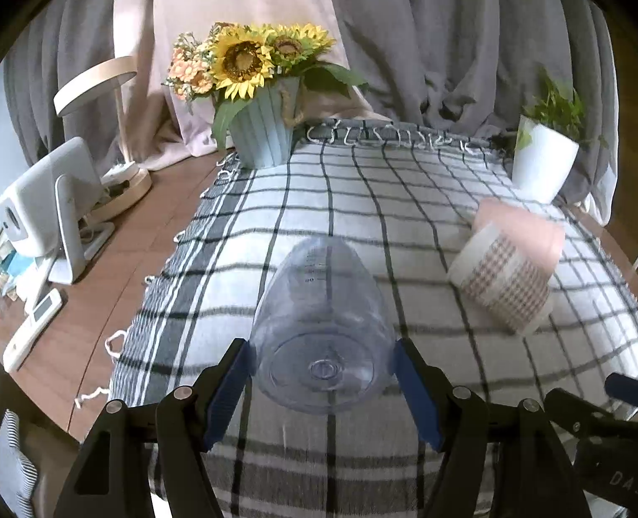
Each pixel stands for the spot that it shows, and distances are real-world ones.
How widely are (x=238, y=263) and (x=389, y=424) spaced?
20.0cm

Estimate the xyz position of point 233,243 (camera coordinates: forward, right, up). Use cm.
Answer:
(27.4, -9.4, 1.7)

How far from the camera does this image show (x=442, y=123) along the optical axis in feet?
1.581

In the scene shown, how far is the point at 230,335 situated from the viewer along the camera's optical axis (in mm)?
193

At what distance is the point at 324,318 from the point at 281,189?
0.991ft

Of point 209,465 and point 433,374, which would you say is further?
point 209,465

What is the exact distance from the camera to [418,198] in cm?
34.1

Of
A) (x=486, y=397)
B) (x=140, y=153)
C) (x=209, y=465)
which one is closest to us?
(x=209, y=465)

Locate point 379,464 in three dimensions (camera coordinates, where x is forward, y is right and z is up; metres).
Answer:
(0.118, 0.037, -0.126)

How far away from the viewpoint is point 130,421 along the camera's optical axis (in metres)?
0.053

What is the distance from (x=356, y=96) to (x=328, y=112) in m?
0.073

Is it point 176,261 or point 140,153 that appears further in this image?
point 140,153

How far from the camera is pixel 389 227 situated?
289 millimetres

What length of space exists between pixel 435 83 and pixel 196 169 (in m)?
0.543

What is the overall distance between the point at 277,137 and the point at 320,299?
1.242ft

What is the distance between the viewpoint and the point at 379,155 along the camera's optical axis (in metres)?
0.468

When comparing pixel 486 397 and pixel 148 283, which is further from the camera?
pixel 148 283

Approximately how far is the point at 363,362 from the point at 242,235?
22.5cm

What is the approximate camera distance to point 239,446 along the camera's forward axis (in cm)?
12.8

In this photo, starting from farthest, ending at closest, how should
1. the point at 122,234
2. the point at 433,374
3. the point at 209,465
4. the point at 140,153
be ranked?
the point at 140,153
the point at 122,234
the point at 209,465
the point at 433,374

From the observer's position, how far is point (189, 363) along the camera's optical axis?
173 millimetres

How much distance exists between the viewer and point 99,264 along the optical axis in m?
0.276

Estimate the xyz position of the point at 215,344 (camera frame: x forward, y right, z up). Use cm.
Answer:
(18.7, -8.3, -6.7)
